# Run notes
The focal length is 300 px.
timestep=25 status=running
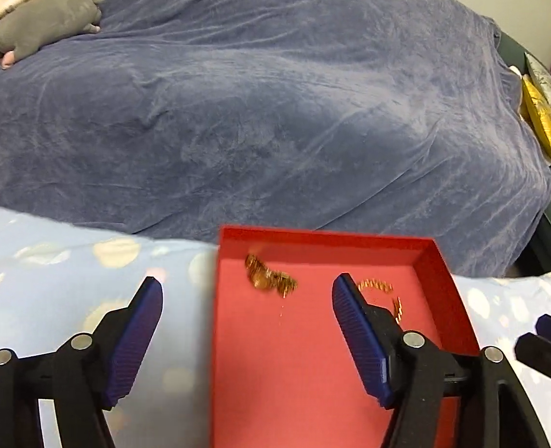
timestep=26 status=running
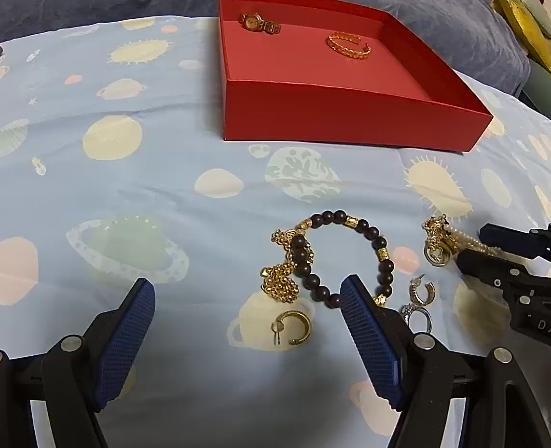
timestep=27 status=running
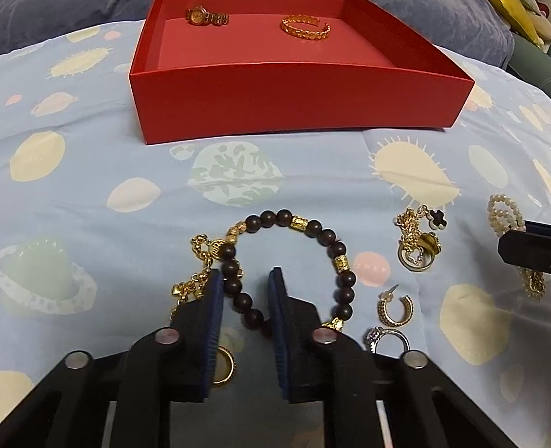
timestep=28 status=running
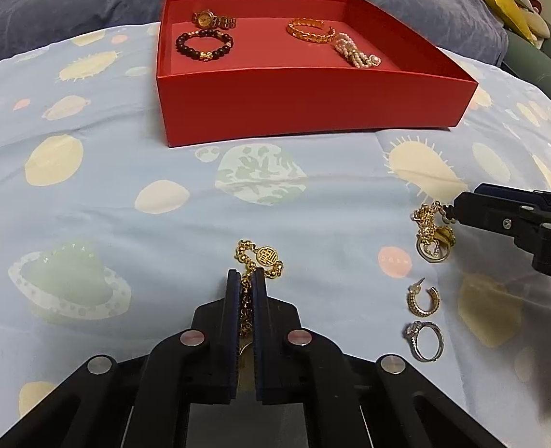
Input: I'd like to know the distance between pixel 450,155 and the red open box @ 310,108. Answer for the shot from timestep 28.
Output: 12.6 centimeters
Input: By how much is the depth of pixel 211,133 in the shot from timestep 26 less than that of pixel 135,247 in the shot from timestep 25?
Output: 7.8 centimeters
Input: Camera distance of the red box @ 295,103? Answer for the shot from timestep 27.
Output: 16.3 centimeters
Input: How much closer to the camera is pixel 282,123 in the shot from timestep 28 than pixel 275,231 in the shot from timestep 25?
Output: 9.6 centimeters
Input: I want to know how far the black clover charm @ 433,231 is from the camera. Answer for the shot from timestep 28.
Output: 16.0 centimeters
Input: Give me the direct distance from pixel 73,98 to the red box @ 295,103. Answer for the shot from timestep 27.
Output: 17.3 centimeters
